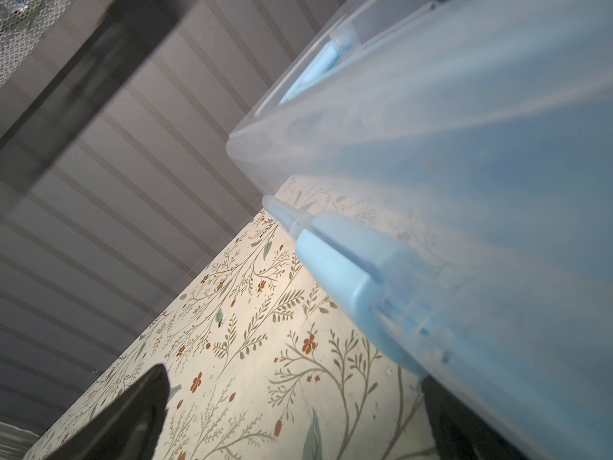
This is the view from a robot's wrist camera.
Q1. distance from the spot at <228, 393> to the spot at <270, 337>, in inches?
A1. 2.1 inches.

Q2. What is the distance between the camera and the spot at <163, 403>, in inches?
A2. 3.5 inches.

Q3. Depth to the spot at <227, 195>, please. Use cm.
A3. 47.9 centimeters.

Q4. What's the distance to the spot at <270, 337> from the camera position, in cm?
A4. 22.1 centimeters.

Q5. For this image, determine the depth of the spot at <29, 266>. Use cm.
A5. 41.9 centimeters.

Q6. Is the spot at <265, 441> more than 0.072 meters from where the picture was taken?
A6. Yes.

